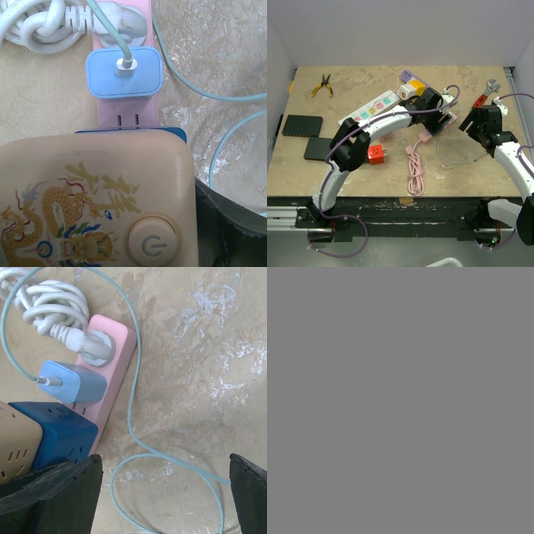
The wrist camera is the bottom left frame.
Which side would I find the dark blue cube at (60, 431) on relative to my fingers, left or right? Left, judging by the image.
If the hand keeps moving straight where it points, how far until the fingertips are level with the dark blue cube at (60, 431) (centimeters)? The dark blue cube at (60, 431) is 5.4 centimeters ahead.
